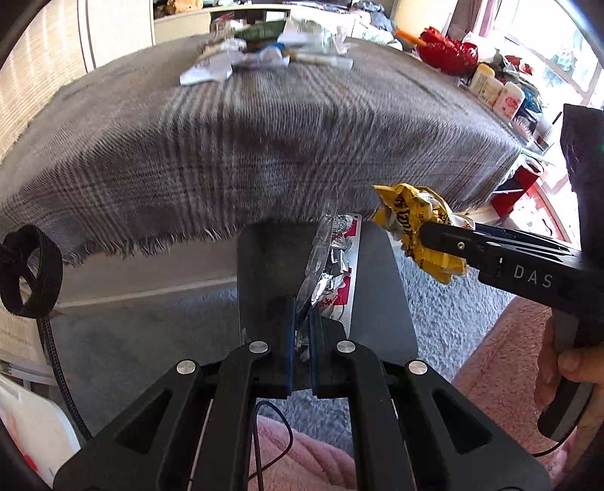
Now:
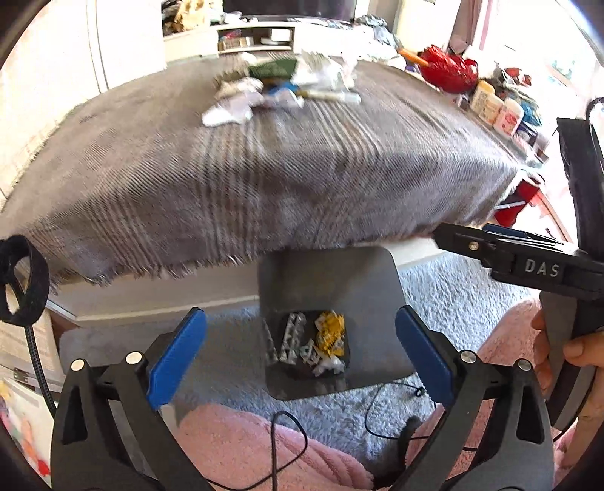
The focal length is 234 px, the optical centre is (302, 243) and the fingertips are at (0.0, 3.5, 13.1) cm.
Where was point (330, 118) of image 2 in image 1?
[319, 77]
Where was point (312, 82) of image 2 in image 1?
[300, 42]
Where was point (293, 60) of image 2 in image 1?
[282, 22]
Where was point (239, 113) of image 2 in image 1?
[219, 72]
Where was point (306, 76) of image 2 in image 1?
[295, 36]
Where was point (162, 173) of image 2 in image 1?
[128, 132]
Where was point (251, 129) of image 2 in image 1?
[230, 85]
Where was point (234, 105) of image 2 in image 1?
[214, 64]
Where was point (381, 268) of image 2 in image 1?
[375, 248]
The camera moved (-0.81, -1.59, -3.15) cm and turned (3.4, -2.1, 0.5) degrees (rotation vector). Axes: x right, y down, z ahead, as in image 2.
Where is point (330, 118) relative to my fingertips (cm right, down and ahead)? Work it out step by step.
In image 1: (319, 77)
Lens distortion: too large to triangulate
Depth by eye ≈ 23.2 cm
Right of the camera ≈ 3.0 cm
Down from the camera ≈ -14.0 cm
From the fingertips = (right, down, depth) − fingertips = (3.0, -14.0, 23.2) − (0.0, 3.5, 13.1) = (3.0, -17.5, 10.1) cm
Would closing now pinch that exact spot? no
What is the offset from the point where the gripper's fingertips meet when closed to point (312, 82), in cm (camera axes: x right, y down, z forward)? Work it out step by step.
In image 1: (300, 42)
Lens distortion: too large to triangulate
Depth by eye ≈ 22.3 cm
Right of the camera ≈ 1.1 cm
Down from the camera ≈ -18.7 cm
From the fingertips = (right, down, depth) − fingertips = (1.1, -18.7, 22.3) − (0.0, 3.5, 13.1) = (1.1, -22.2, 9.2) cm
Would closing now pinch that exact spot? no
